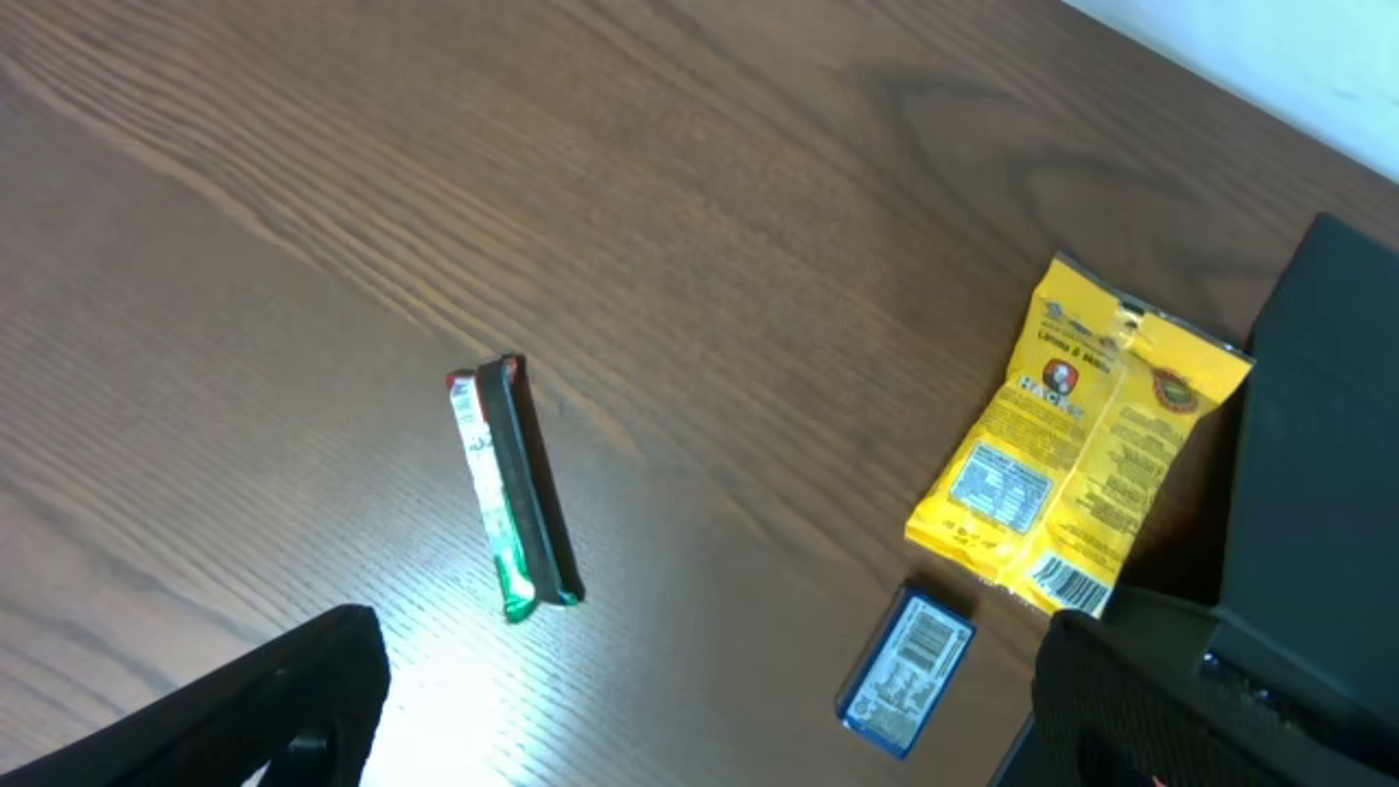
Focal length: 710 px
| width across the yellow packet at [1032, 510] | 93 mm |
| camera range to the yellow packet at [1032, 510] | 358 mm |
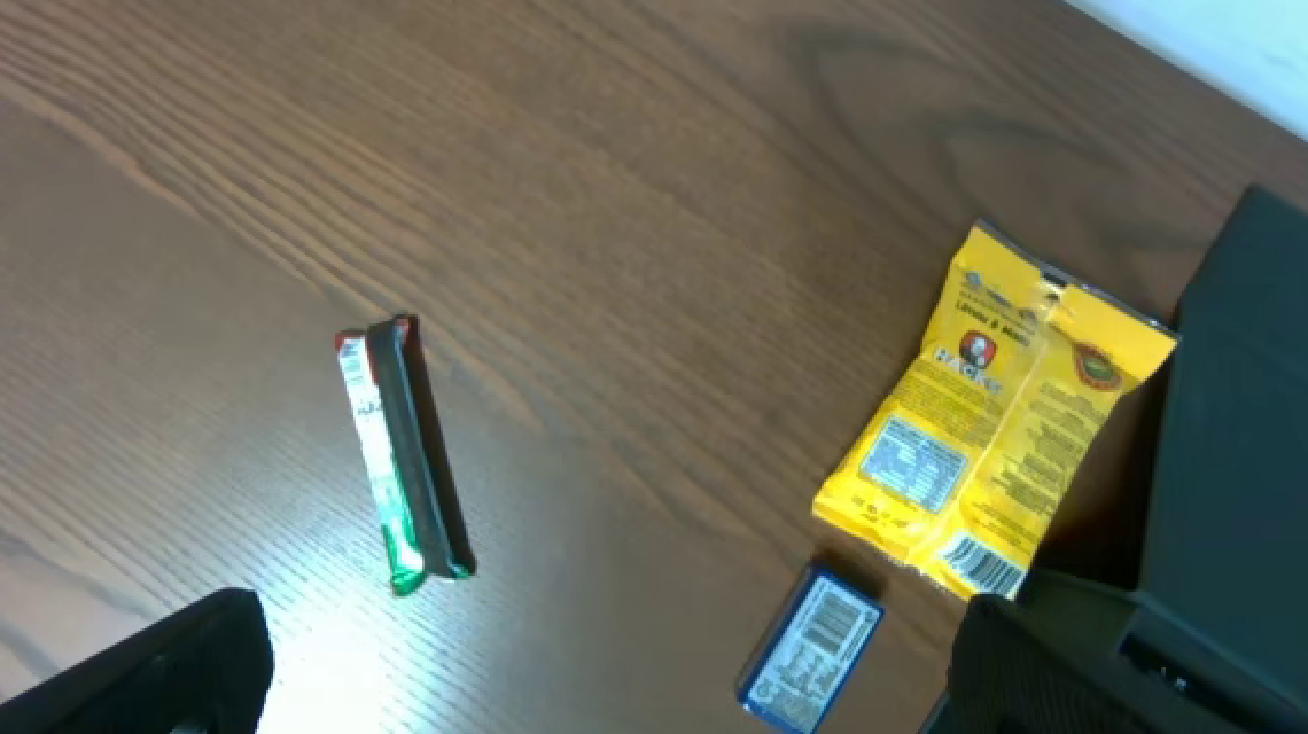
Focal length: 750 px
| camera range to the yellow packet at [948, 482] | 359 mm |
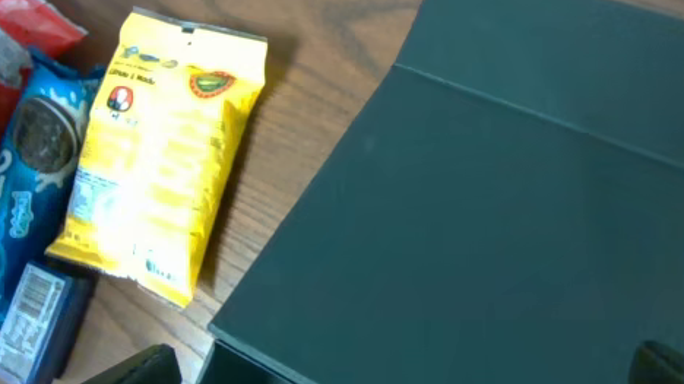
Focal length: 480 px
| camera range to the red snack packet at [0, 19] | 315 mm |
